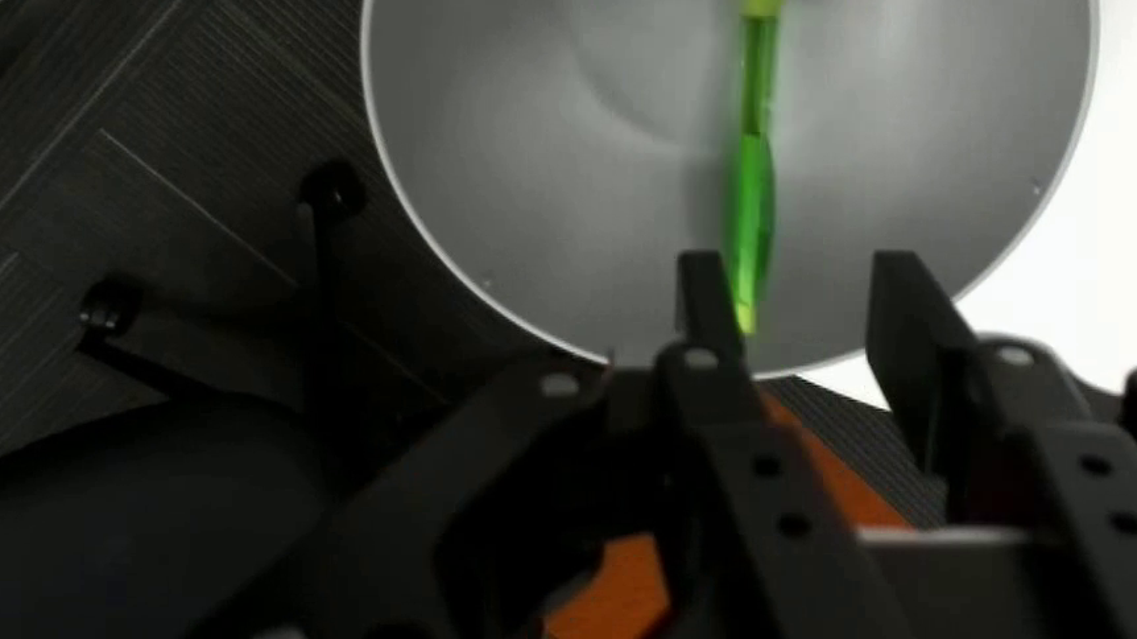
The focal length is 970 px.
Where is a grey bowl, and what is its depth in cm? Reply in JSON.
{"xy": [546, 34], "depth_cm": 28.2}
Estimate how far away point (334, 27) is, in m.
1.13
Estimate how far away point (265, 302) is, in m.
1.35
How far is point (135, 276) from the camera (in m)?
1.34
